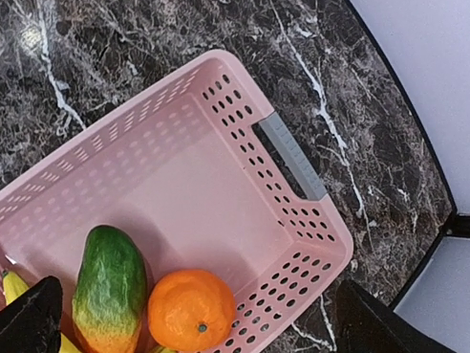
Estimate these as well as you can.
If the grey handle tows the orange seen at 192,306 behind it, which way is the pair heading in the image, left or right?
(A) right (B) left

A

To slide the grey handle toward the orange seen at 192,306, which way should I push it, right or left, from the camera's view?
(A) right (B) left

B

